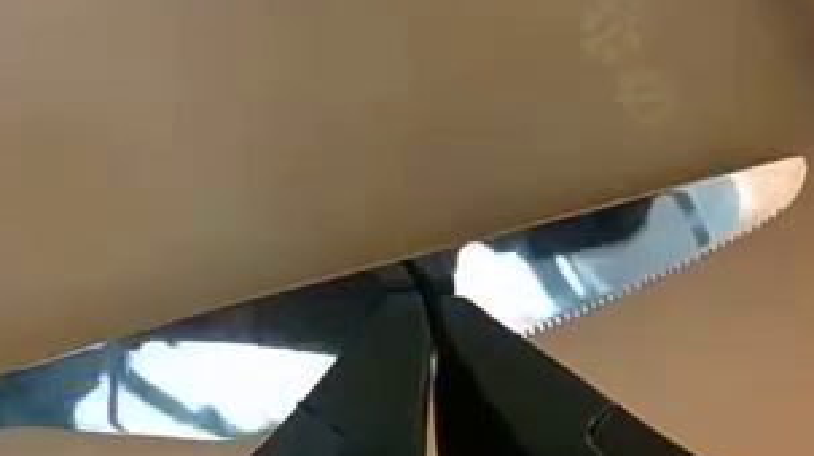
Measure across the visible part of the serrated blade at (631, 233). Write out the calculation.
Physical span ≈ 1.1 cm
Endpoints: (623, 203), (646, 283)
Span in the image = √((646 - 623)² + (283 - 203)²) = 83 px
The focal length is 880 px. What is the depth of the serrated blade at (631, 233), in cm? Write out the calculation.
Depth = focal length × physical span / span in the image = 880 × 1.1 / 83 = 11.7 cm
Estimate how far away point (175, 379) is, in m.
0.106
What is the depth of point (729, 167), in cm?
11.2
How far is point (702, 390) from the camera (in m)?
0.119
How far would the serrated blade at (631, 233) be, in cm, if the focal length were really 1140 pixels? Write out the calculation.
Depth = focal length × physical span / span in the image = 1140 × 1.1 / 83 = 15.1 cm
